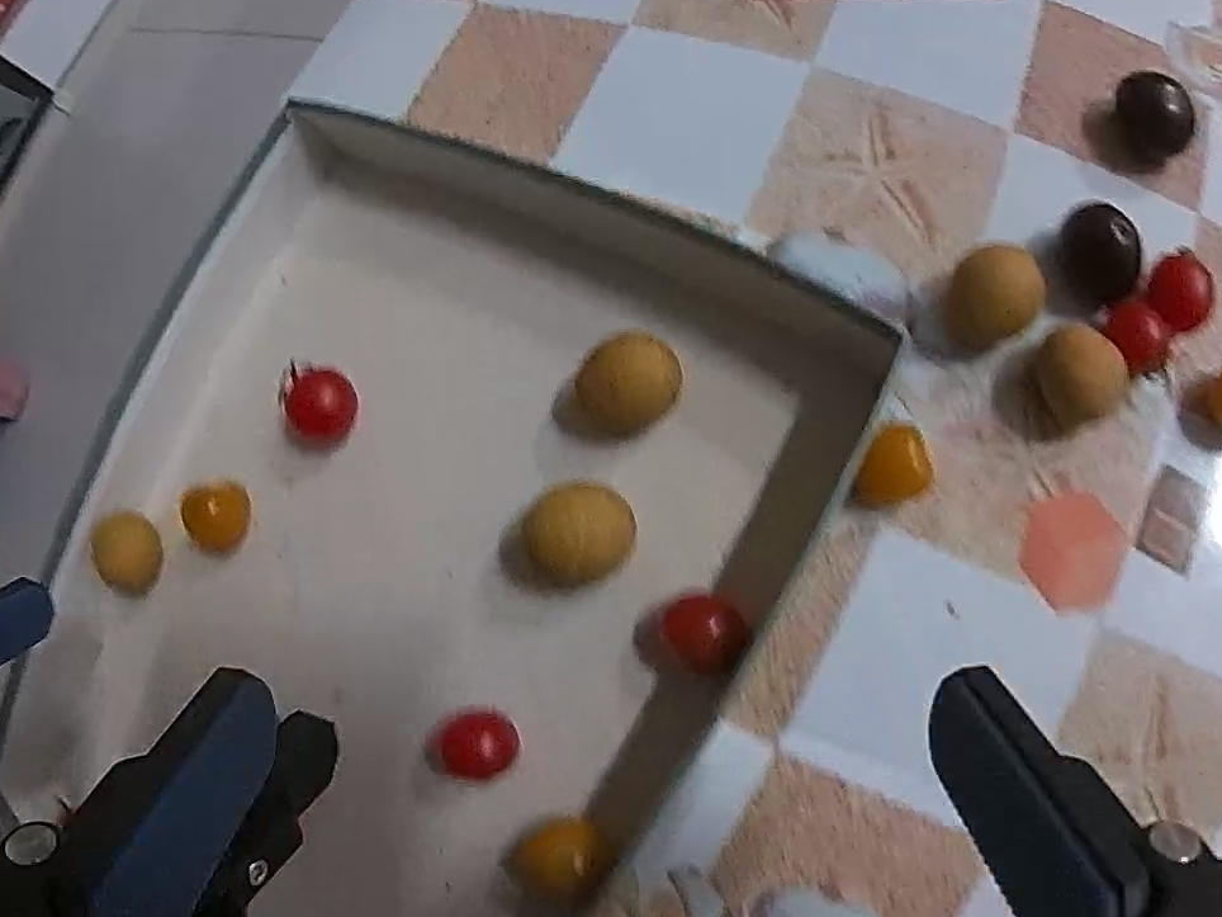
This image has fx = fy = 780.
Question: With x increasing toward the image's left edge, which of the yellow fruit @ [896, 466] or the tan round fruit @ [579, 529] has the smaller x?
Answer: the yellow fruit

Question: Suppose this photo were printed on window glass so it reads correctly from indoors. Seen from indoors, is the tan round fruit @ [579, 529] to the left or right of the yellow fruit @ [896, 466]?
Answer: left

